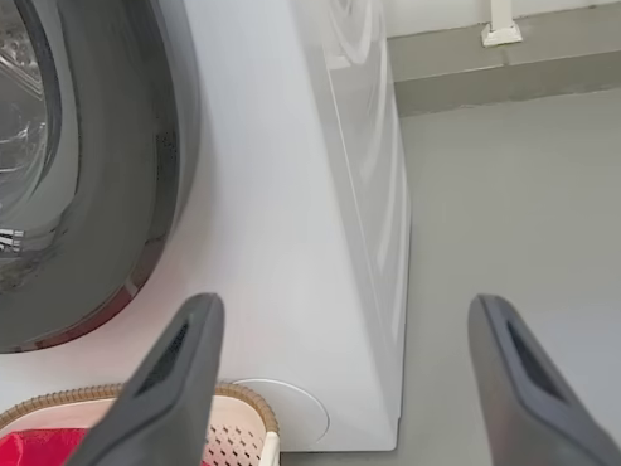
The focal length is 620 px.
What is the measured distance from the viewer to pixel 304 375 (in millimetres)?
535

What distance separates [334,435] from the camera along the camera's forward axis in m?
0.582

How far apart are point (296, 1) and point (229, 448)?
40.6 centimetres

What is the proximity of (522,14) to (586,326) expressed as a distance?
2.991 ft

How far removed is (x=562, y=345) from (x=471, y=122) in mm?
606

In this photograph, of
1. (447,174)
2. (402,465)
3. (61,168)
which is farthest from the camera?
(447,174)

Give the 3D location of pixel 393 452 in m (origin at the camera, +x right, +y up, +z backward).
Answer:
(0.084, -0.223, -0.613)

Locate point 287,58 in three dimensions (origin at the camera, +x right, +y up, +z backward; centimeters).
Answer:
(-1.3, 10.2, -37.0)

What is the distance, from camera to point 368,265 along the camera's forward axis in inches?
19.52

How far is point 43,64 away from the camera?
375 mm

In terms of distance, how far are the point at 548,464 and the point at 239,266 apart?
0.405m

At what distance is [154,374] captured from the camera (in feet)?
0.298

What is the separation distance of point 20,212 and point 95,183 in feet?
0.291

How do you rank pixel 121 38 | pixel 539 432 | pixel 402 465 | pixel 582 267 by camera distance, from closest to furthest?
pixel 539 432 < pixel 121 38 < pixel 402 465 < pixel 582 267

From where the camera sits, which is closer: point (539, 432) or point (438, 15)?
point (539, 432)

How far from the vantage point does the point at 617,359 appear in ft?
2.121

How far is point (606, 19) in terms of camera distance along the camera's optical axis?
1272 mm

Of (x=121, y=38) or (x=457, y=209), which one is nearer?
(x=121, y=38)

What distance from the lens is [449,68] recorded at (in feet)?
3.987

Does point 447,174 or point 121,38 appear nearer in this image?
point 121,38

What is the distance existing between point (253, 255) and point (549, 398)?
38.7 centimetres

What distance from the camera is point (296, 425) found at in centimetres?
57.9

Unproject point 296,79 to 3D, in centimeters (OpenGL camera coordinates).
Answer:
(-0.8, 9.2, -37.6)
